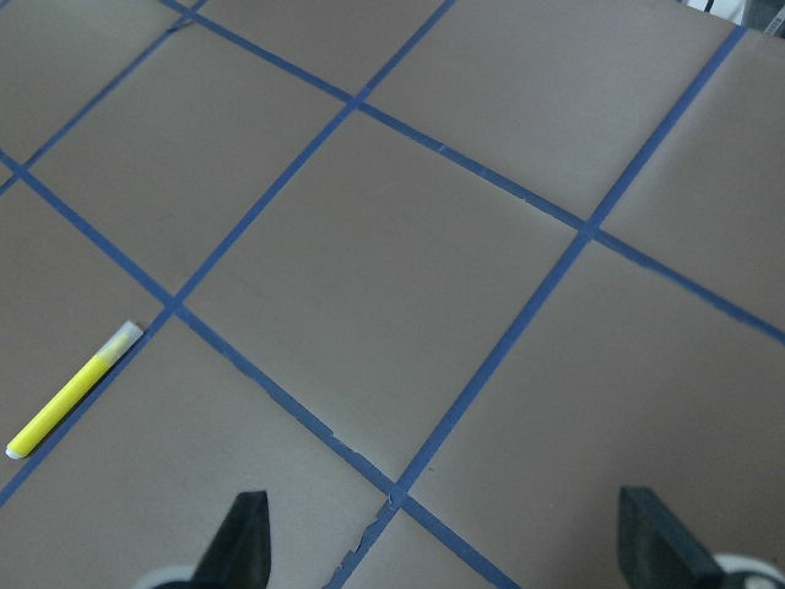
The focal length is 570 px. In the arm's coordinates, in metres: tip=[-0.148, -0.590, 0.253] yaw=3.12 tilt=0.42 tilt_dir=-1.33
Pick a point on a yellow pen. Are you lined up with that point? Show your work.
Yellow pen: pixel (55, 410)
Where the gripper would land: (455, 481)
Error right in the image ≈ -0.312 m
Error up in the image ≈ 0.055 m
Image right, in the arm's axes = (cos(yaw), sin(yaw)) = (cos(3.12), sin(3.12)) = (-1.000, 0.022)
Image up, in the arm's axes = (-sin(yaw), cos(yaw)) = (-0.022, -1.000)
Move = error right × image right + error up × image up = -0.312 × (-1.000, 0.022) + 0.055 × (-0.022, -1.000) = (0.311, -0.062) m
New position = tip + move = (-0.148, -0.590) + (0.311, -0.062) = (0.163, -0.652) m
Length of the move = √(0.311² + (-0.062)²) = 0.317 m
Lined up (within 0.02 m)? 0.317 ≥ 0.02, so no
